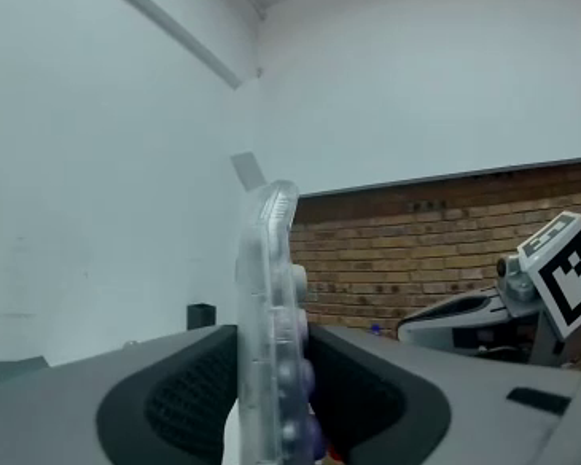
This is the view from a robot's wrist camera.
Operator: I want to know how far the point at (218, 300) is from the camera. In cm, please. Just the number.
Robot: 121.8
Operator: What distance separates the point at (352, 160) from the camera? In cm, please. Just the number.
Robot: 129.5
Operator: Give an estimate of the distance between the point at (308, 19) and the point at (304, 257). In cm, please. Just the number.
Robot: 184.4
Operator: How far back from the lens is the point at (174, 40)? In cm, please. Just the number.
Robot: 96.2
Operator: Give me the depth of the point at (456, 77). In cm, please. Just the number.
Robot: 108.0
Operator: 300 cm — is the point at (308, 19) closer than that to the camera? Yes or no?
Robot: yes
